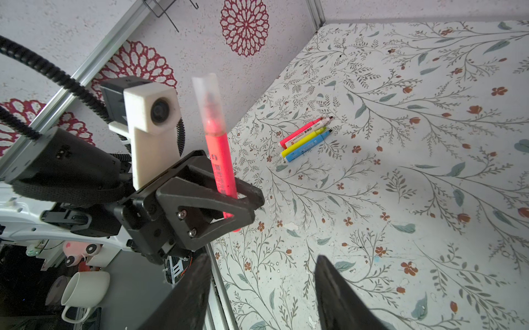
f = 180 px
- Say the move that gets the fingers lined up with the ribbed black hose at (x=48, y=69). Report lengths in inches. Count right and up as positive.
= (-5.8, +3.3)
- how far left-right is the pink pen at (x=206, y=85) relative to the hand
Report lengths in inches. Use signs: + is right.
= -1.2
- Should you shift left or right to be lined up with the yellow pen at (x=320, y=131)?
= right
